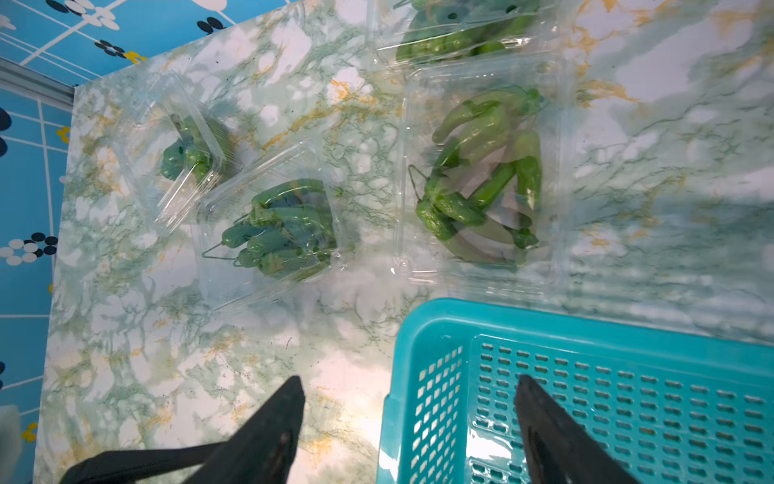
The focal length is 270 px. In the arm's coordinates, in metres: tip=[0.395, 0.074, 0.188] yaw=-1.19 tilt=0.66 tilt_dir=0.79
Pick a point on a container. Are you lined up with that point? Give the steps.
Container: pixel (291, 240)
Where the gripper would land if it went straight down: (441, 338)
Offset right in the picture ≈ -0.172 m
Offset up in the picture ≈ 0.072 m
Picture right, in the arm's axes = (cos(yaw), sin(yaw)) = (cos(-1.19), sin(-1.19)) = (0.372, -0.928)
Picture up, in the arm's axes = (-sin(yaw), cos(yaw)) = (0.928, 0.372)
Move = offset right · picture right + offset up · picture up = -0.172 · (0.372, -0.928) + 0.072 · (0.928, 0.372) = (0.003, 0.186) m
Target = tip + move = (0.395, 0.074) + (0.003, 0.186) = (0.398, 0.260) m
Distance to move = √(0.003² + 0.186²) = 0.186 m
Lined up (within 0.02 m)? 0.186 ≥ 0.02, so no
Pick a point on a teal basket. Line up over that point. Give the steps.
Teal basket: pixel (670, 397)
Where the gripper would land if it went straight down: (441, 338)
Offset right in the picture ≈ 0.157 m
Offset up in the picture ≈ -0.044 m
Picture right, in the arm's axes = (cos(yaw), sin(yaw)) = (cos(-1.19), sin(-1.19)) = (0.372, -0.928)
Picture up, in the arm's axes = (-sin(yaw), cos(yaw)) = (0.928, 0.372)
Move = offset right · picture right + offset up · picture up = 0.157 · (0.372, -0.928) + (-0.044) · (0.928, 0.372) = (0.018, -0.162) m
Target = tip + move = (0.395, 0.074) + (0.018, -0.162) = (0.413, -0.088) m
Distance to move = √(0.018² + (-0.162)²) = 0.163 m
Lined up before moving (within 0.02 m)? 0.163 ≥ 0.02, so no
